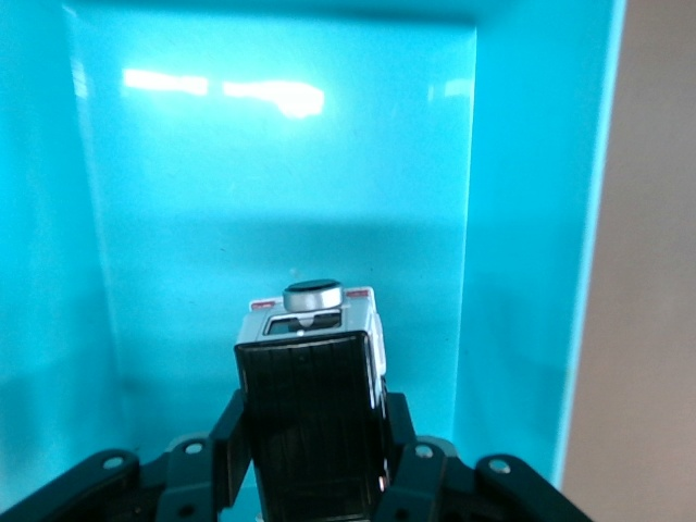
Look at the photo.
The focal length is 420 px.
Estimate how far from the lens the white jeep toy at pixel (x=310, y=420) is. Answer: Around 0.135 m
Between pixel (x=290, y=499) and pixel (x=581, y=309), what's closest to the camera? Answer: Pixel (x=290, y=499)
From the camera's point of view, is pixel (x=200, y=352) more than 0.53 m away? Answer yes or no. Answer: No
